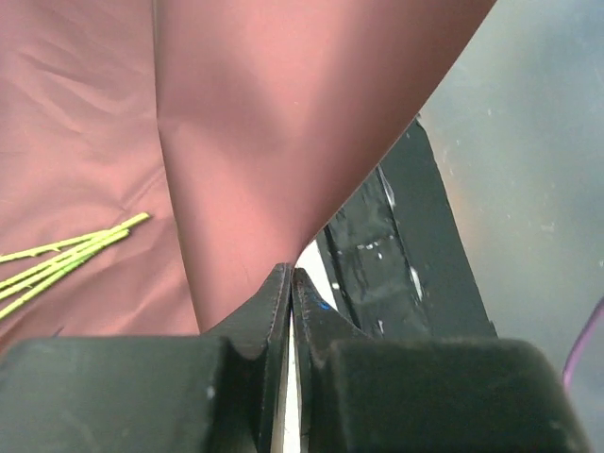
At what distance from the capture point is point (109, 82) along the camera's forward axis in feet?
1.08

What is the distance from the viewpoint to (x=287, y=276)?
0.422 ft

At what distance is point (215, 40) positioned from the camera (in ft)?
0.51

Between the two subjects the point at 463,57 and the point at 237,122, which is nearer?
the point at 237,122

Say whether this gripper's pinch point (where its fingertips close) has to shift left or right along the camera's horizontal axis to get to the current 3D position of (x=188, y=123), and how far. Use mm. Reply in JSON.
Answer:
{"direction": "left", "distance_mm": 49}

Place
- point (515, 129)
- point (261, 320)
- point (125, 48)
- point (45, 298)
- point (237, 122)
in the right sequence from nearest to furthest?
point (261, 320) → point (237, 122) → point (45, 298) → point (125, 48) → point (515, 129)

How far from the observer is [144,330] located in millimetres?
313

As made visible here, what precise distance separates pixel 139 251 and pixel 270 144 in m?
0.21

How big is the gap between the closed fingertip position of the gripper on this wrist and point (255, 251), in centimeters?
2.4

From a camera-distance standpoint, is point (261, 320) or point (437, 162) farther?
point (437, 162)

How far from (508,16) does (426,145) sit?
0.17m

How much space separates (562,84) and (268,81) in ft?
1.22

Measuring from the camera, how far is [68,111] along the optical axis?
1.058 feet

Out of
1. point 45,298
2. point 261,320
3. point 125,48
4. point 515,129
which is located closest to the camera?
point 261,320

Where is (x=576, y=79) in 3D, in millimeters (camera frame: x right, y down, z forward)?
(289, -154, 375)

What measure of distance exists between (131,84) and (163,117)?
0.600ft

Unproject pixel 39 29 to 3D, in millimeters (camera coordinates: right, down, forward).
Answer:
(-228, -179, 326)

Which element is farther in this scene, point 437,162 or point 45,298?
point 437,162

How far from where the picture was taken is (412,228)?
34.3 cm

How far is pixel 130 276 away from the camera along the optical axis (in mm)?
315

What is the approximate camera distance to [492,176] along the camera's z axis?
1.169 feet

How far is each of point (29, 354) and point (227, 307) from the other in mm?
143

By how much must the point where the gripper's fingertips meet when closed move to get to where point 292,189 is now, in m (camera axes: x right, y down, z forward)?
(0.000, -0.035, 0.004)

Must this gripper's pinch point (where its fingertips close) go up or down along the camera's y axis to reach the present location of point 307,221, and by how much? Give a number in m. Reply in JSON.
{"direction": "up", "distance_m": 0.022}

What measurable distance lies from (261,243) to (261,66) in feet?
0.24

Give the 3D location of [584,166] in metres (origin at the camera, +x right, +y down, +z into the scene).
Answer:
(0.291, -0.064, 0.367)

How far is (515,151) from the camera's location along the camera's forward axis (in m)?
0.36
